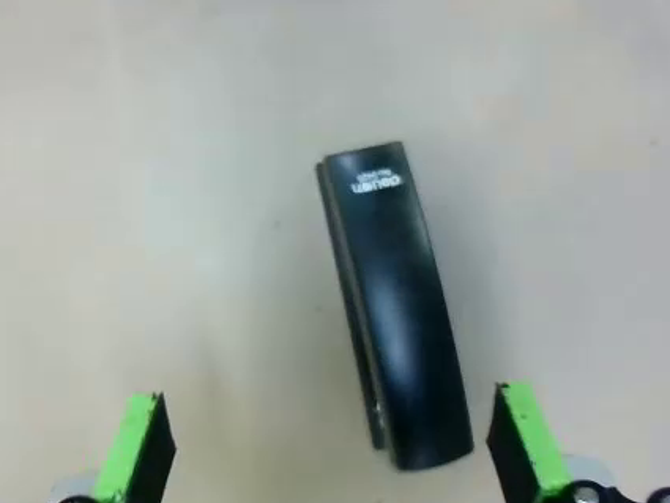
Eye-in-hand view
Work out whether pixel (446, 212) or the stapler at (396, 308) is the more distant one.
A: the stapler at (396, 308) B: pixel (446, 212)
Answer: B
Which has the lower depth value, pixel (160, 467) or pixel (148, 308)?
A: pixel (160, 467) B: pixel (148, 308)
Answer: A
Tell me the distance between the camera and pixel (142, 353).
A: 219 mm B: 144 mm
Answer: A
distance from camera to pixel (661, 401)?
A: 240 mm B: 50 mm C: 110 mm D: 23 mm
Answer: A
what is distance of pixel (125, 379) to the camera
A: 452 mm B: 219 mm C: 1930 mm D: 934 mm
Answer: B
